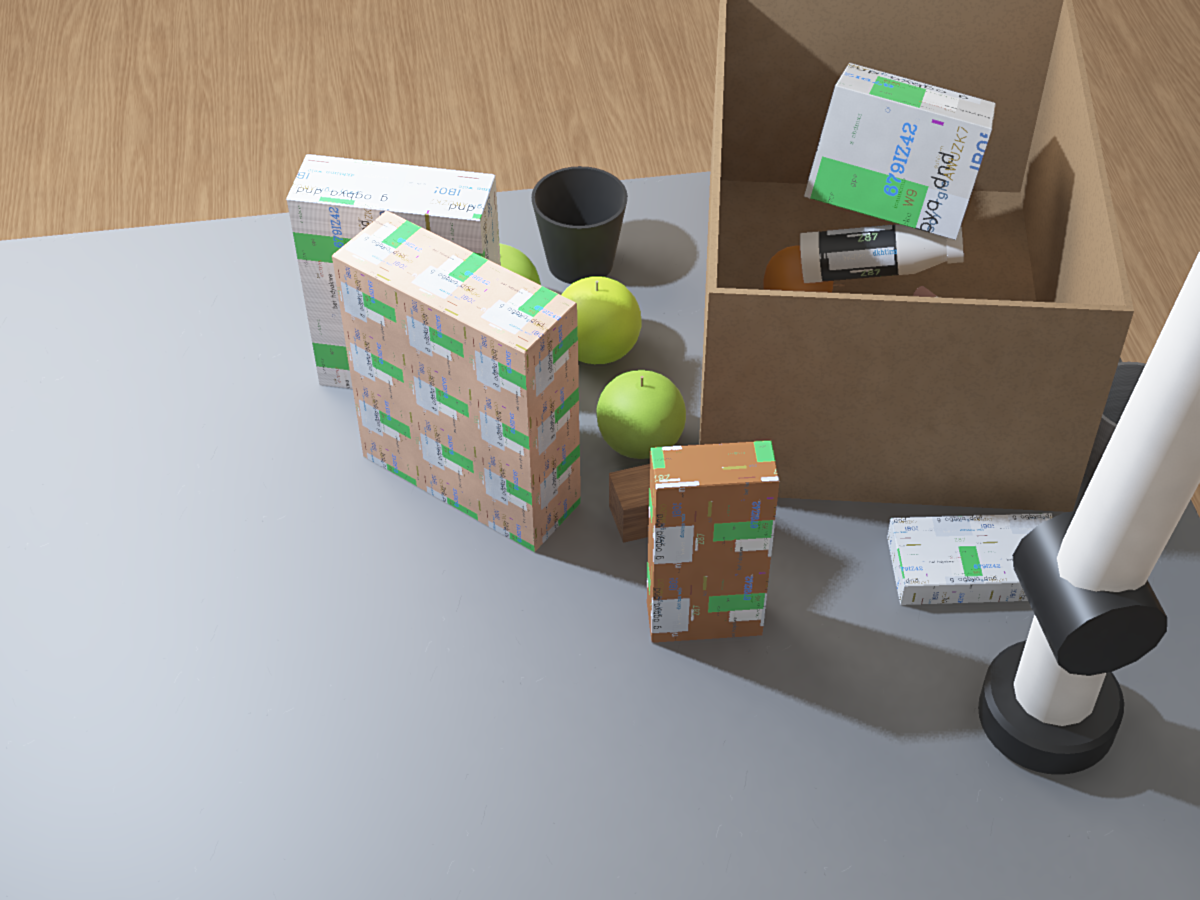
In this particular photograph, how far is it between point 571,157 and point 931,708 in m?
1.614

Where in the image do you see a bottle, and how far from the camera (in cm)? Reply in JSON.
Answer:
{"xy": [874, 252], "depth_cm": 143.9}

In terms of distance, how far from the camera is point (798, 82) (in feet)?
5.178

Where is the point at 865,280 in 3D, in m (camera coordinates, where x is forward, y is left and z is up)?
(1.572, -0.240, 0.153)

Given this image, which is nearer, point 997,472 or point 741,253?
point 997,472

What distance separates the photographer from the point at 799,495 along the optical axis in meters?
1.399

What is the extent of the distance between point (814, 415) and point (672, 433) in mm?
126

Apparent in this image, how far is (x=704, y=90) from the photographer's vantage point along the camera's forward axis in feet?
9.296

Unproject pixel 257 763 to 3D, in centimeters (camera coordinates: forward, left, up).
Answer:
(123.8, 24.4, -22.3)

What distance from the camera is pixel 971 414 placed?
1.317 metres

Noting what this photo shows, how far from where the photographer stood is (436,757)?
4.069ft

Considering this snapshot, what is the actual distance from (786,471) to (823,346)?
0.140 metres

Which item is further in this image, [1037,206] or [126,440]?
[1037,206]

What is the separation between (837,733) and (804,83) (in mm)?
628

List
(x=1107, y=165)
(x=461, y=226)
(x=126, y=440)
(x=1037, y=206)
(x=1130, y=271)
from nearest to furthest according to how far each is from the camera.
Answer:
(x=461, y=226)
(x=126, y=440)
(x=1037, y=206)
(x=1130, y=271)
(x=1107, y=165)

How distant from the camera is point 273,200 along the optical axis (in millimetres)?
2651

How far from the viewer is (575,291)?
57.88 inches

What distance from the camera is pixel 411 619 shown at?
1.322 metres
